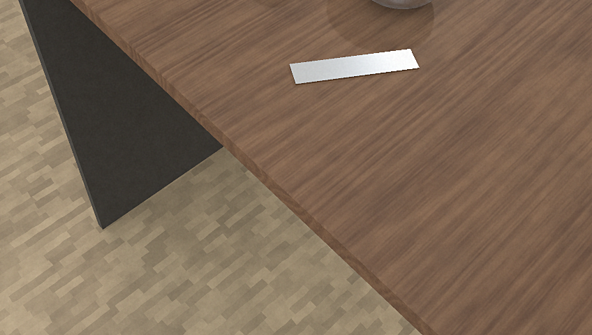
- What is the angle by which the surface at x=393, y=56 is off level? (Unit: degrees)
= 0
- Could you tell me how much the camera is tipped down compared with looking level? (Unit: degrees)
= 56
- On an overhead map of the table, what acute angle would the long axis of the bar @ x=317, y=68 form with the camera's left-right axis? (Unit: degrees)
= 14
